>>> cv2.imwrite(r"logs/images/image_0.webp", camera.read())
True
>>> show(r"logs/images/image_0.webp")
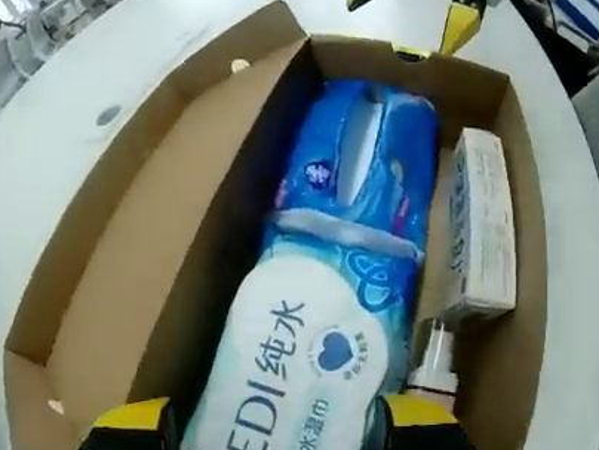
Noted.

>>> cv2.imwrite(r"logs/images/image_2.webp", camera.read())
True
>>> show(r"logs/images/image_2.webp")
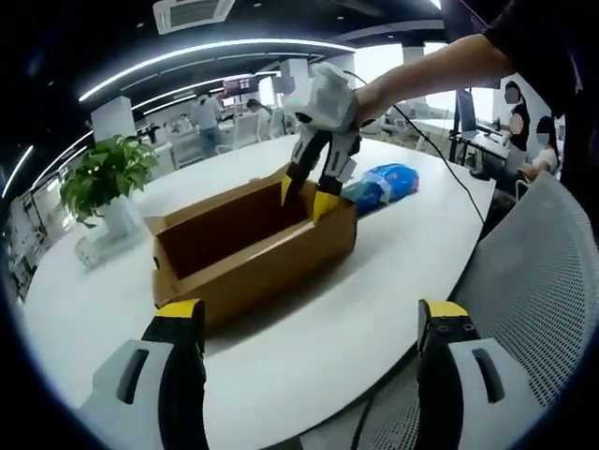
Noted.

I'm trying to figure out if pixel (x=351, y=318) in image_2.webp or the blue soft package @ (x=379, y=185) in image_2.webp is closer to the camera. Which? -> Pixel (x=351, y=318) in image_2.webp
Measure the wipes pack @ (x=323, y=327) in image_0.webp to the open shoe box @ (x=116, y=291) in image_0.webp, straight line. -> ~11.5 cm
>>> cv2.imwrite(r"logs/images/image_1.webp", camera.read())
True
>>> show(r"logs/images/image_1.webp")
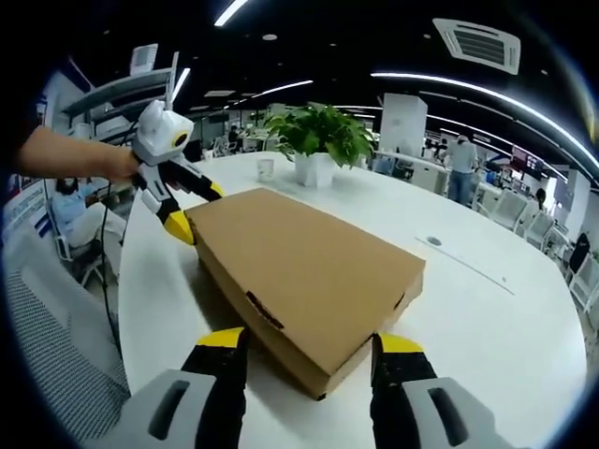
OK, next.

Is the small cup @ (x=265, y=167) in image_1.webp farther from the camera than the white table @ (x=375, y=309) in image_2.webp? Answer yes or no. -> Yes
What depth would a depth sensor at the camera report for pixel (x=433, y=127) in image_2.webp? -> ~165.3 cm
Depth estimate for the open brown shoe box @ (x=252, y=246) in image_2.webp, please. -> ~34.9 cm
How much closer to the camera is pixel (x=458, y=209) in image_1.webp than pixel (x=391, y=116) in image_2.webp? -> 317.0 cm
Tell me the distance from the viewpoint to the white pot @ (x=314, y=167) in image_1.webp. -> ~64.3 cm
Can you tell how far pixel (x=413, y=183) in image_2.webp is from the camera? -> ~45.8 cm
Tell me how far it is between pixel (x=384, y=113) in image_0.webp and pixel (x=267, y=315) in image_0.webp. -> ~14.4 cm
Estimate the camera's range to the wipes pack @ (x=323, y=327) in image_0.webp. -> ~12.7 cm
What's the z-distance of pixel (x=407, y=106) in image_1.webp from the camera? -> ~380.2 cm
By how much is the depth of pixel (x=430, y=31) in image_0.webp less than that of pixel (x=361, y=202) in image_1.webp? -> 21.3 cm
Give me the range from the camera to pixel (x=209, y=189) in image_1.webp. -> ~28.6 cm
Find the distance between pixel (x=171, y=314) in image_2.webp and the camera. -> ~8.1 cm
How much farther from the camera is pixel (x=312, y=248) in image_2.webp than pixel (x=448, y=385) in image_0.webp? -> 11.4 cm
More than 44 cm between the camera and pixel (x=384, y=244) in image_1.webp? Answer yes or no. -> No
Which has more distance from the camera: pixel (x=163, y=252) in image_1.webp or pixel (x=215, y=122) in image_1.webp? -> Pixel (x=215, y=122) in image_1.webp
